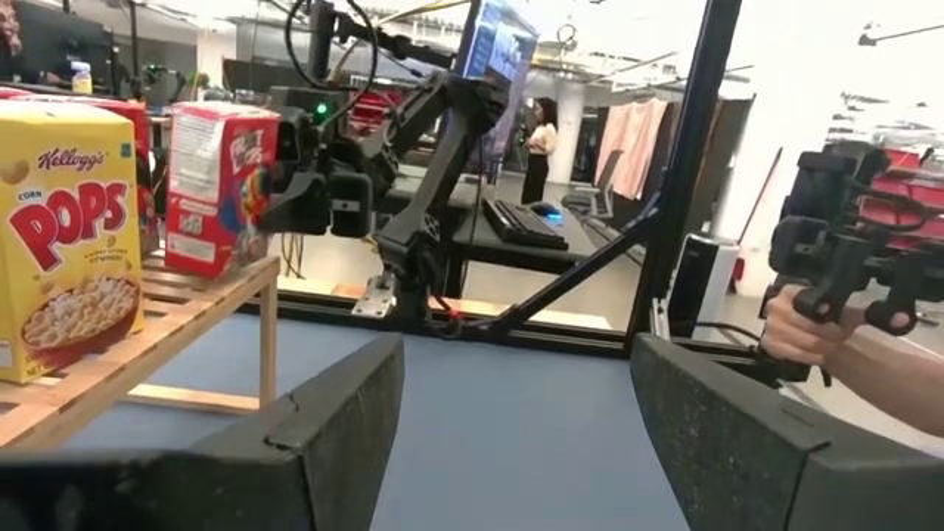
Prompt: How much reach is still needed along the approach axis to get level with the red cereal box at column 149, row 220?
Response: approx. 28.4 cm

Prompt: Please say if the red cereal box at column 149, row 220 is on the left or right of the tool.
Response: left

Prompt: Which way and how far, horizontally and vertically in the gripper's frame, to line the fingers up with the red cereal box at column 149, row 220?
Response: left by 28.1 cm, down by 3.9 cm

